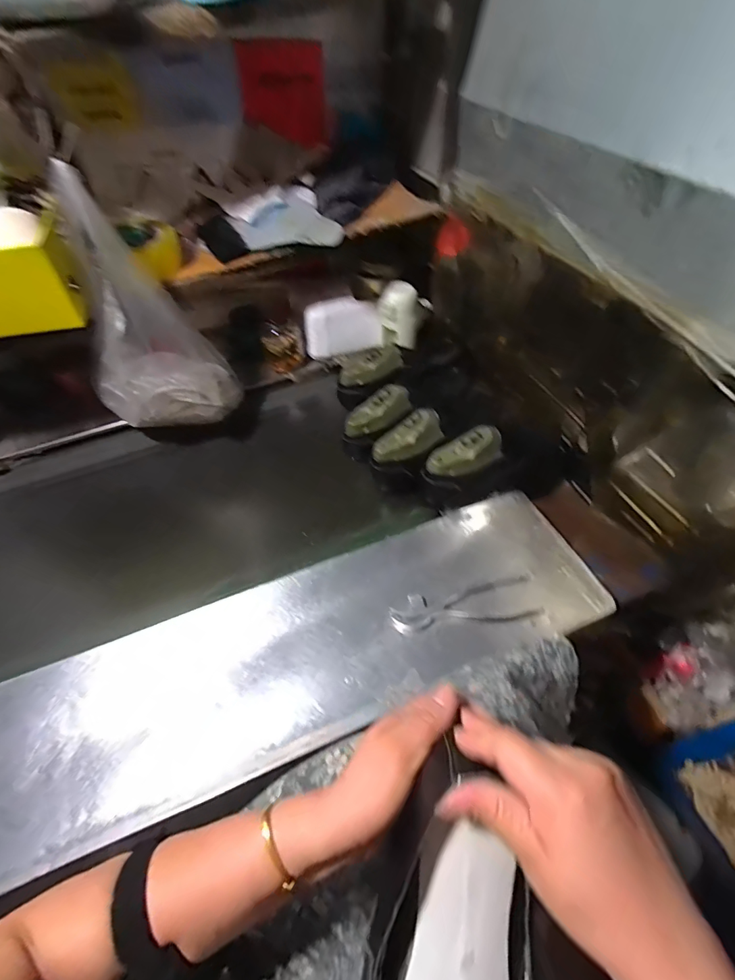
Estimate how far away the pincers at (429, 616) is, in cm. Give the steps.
Edges: (399, 633), (539, 608)
Actual size: about 18.9 cm
Size in the image = sqrt((539 - 399)^2 + (633 - 608)^2) = 142 px
Focal length: about 460 px
Distance = focal length * actual size / size in the image = 460 * 18.9 / 142 = 61.2 cm
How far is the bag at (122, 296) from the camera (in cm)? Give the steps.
Edges: (48, 160), (241, 403)
Actual size: about 47.7 cm
Size in the image = sqrt((241 - 48)^2 + (403 - 160)^2) = 310 px
Distance = focal length * actual size / size in the image = 460 * 47.7 / 310 = 70.8 cm
